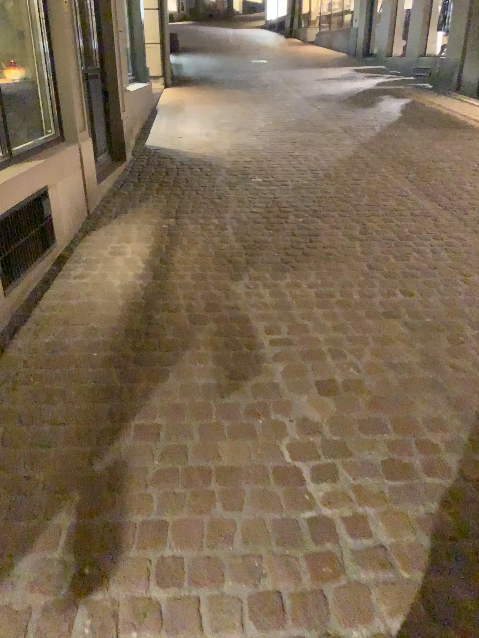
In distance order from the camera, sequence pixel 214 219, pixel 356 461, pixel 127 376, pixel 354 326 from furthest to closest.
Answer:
pixel 214 219
pixel 354 326
pixel 127 376
pixel 356 461

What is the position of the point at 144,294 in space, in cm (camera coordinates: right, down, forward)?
(-47, -9, 265)

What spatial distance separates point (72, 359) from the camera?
85.0 inches

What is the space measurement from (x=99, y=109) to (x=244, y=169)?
1288mm

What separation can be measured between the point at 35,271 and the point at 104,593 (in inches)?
70.0

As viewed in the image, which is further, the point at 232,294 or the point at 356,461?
the point at 232,294

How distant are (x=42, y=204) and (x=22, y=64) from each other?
0.69 metres

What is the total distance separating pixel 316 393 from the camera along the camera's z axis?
1998 millimetres

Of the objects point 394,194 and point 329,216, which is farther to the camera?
point 394,194

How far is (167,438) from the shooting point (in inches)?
69.6

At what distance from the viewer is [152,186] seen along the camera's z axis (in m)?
4.20

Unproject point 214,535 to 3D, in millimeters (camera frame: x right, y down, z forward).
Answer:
(-65, 610, 1445)

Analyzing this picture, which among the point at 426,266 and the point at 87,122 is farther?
the point at 87,122

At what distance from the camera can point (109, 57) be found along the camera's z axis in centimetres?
437

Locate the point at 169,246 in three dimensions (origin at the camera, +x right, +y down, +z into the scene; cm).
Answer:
(-41, -39, 317)

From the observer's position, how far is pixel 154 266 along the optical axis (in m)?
2.93

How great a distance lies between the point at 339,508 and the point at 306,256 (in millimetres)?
1794

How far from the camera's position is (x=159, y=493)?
1.56 m

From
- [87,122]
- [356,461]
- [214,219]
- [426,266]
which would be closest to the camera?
[356,461]

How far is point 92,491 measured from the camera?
5.13 ft

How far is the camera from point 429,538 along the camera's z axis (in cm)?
146

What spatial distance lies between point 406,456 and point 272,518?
0.52 metres

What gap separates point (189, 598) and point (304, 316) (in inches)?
56.9
